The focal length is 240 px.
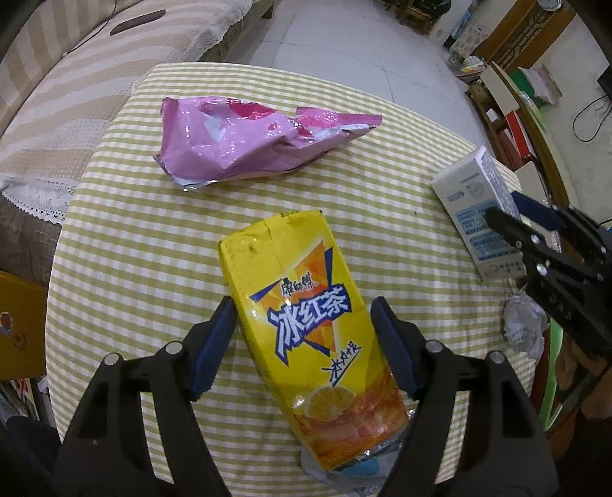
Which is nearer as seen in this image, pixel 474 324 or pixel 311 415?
pixel 311 415

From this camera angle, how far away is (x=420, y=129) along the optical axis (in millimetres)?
220

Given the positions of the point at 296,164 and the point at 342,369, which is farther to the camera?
the point at 296,164

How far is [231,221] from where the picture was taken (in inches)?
5.71

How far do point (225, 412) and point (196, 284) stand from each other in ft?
0.271

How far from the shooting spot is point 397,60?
3.824 ft

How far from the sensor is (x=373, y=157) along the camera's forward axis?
7.37 inches

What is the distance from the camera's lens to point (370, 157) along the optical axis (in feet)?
0.611

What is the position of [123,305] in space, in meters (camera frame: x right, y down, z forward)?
(-0.115, 0.042, 0.112)

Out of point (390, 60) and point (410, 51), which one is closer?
point (390, 60)

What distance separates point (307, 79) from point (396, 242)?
0.184 metres

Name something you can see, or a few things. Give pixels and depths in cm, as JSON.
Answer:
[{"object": "yellow checked tablecloth", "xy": [134, 248], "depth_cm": 12.4}, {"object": "yellow iced-tea carton", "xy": [306, 325], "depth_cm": 10.3}, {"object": "crumpled pink wrapper", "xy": [249, 137], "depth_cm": 12.7}]

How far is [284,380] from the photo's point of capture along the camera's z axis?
3.78 inches

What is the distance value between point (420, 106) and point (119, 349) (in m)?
1.402

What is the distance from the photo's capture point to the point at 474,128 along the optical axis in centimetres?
110.7

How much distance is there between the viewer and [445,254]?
0.175 meters

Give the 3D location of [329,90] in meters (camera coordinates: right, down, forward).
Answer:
(0.025, -0.153, 0.204)

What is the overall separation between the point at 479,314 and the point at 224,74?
1.117 ft
